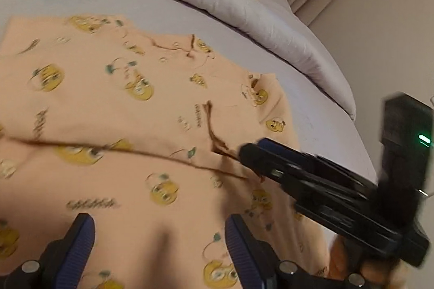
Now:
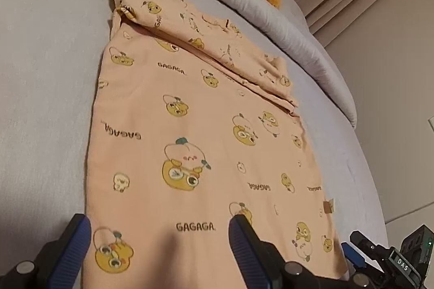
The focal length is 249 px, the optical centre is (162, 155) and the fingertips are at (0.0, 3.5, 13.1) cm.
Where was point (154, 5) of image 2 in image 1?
[53, 71]
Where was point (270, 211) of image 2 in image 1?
out of view
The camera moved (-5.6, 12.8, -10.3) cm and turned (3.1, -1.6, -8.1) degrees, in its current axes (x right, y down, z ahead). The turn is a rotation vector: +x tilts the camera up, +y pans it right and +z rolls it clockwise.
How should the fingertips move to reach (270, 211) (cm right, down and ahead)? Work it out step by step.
In image 1: out of view, so can't triangulate
Estimated depth ≈ 23.2 cm
Right of the camera ≈ 10.9 cm
Down from the camera ≈ 5.7 cm
Offset = (right, down, depth) − fingertips = (10.9, 5.7, 23.2) − (0.0, 3.5, 13.1) = (10.9, 2.2, 10.1) cm
Would closing now pinch that exact spot? no
